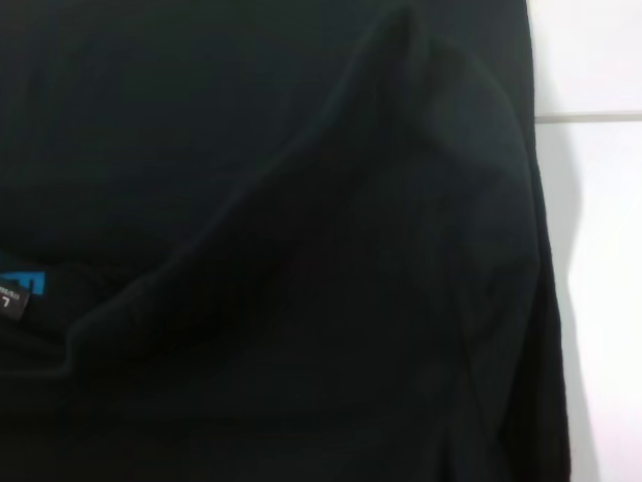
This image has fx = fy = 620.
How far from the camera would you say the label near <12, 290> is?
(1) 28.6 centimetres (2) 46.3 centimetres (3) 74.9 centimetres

1

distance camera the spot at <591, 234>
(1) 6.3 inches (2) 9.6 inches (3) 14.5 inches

2

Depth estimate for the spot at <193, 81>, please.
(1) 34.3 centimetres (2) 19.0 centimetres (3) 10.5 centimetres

1

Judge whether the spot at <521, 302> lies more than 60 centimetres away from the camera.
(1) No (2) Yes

1

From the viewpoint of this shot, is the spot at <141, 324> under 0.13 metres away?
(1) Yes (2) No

2

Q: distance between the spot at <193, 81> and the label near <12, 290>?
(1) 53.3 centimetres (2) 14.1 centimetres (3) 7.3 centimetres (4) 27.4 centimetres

2

